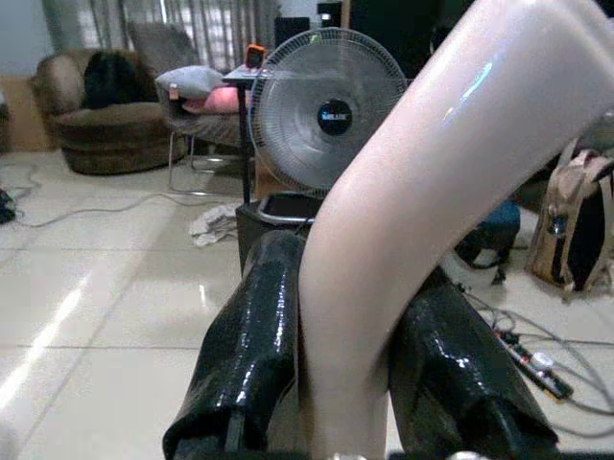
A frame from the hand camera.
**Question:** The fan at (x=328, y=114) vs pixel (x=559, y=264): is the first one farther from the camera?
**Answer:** no

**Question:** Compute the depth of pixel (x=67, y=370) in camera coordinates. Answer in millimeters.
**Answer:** around 1016mm

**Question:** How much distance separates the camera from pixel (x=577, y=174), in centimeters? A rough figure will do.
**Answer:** around 124cm

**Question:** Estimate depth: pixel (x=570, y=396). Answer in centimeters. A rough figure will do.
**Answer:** around 97cm

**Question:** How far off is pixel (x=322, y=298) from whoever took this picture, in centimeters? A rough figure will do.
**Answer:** around 7cm

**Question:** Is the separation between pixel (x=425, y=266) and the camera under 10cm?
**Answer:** yes

